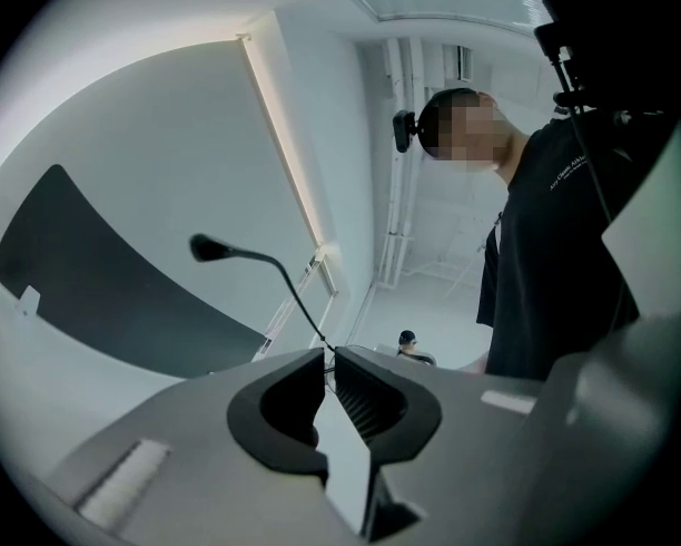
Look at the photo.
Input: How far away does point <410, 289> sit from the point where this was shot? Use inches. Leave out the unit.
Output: 102.7
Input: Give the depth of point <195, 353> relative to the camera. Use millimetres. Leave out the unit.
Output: 406
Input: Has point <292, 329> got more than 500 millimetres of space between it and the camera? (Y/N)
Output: Y
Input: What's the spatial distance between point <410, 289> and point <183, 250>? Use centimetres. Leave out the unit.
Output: 274.8
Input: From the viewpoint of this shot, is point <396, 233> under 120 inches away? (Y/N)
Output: Y
